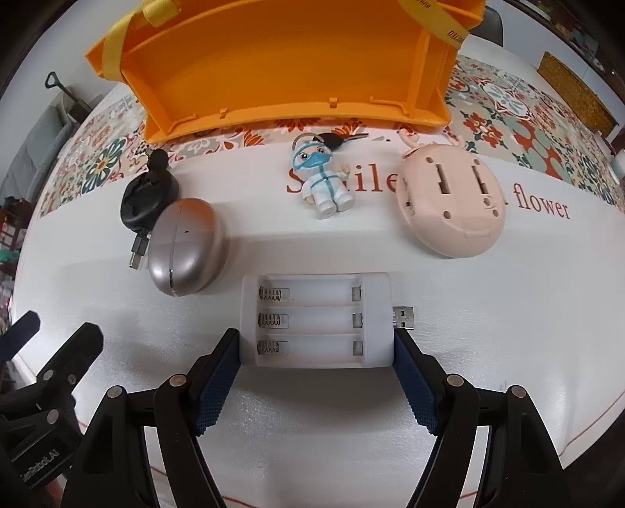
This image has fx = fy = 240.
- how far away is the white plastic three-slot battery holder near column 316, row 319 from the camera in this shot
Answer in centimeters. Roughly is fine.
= 12
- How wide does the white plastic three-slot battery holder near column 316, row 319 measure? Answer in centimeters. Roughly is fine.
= 5
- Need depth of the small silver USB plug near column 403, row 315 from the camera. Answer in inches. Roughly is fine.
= 5
